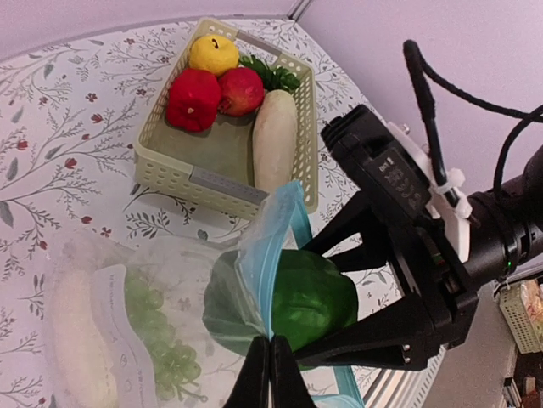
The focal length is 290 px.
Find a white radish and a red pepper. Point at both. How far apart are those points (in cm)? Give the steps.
White radish: at (276, 125), depth ≈ 37.7 cm
Red pepper: at (195, 93), depth ≈ 33.2 cm
Offset across the image ≈ 10.5 cm
Depth offset = 37.7 - 33.2 = 4.5 cm
Total distance = √(offset across the image² + depth offset²) = √(10.5² + 4.5²) = 11.4 cm
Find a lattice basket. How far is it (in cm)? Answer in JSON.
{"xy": [223, 161], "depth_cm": 38.7}
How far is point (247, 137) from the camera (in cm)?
42.5
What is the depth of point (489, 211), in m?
0.139
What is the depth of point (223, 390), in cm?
26.0
